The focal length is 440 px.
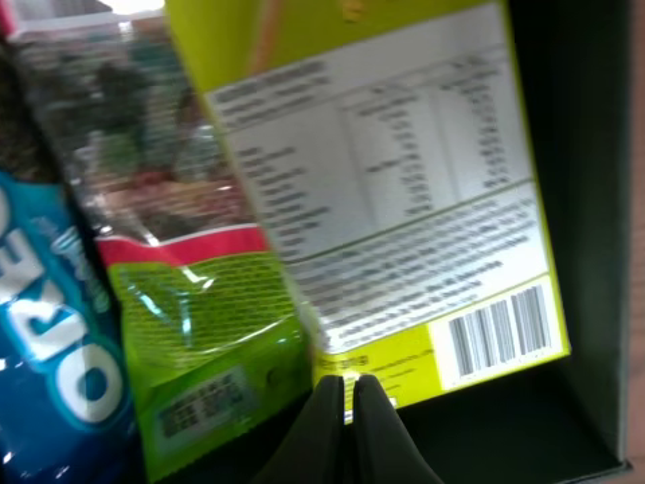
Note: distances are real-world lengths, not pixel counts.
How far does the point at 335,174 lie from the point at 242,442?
10.8 cm

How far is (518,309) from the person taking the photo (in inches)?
4.77

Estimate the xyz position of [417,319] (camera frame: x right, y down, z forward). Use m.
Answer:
(0.026, 0.021, 0.120)

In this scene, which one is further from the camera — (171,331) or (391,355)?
(171,331)

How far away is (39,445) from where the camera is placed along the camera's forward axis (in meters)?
0.14

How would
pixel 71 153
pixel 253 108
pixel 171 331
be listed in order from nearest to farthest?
pixel 253 108 → pixel 71 153 → pixel 171 331

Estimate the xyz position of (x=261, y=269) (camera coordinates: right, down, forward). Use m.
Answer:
(-0.021, 0.009, 0.151)

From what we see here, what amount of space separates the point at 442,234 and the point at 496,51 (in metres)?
0.05

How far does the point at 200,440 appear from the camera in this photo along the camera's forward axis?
0.522 feet

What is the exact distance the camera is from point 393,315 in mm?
119

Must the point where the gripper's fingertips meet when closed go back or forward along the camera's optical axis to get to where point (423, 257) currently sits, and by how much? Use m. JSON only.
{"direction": "forward", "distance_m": 0.020}

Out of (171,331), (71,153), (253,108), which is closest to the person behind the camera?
(253,108)

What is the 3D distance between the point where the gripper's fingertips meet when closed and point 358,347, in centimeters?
2.7

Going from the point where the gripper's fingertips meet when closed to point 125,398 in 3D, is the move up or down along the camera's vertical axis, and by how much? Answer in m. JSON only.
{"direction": "down", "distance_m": 0.023}

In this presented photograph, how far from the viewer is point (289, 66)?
0.332 feet

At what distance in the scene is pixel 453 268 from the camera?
11.6cm

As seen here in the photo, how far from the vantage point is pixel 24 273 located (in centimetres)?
13.2

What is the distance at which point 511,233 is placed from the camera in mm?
115

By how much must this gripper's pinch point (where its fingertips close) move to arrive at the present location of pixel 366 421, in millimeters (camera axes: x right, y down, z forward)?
(3, -4, -24)

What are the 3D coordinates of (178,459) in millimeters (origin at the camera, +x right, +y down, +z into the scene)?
(-52, 78, 158)

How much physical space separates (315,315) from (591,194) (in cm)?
7.6

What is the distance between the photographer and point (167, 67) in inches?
5.16

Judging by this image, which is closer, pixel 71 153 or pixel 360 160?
pixel 360 160

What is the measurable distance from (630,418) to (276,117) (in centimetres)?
23.7

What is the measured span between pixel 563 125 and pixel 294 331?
0.11 metres

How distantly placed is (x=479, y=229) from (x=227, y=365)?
100 millimetres

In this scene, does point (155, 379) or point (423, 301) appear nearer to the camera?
point (423, 301)
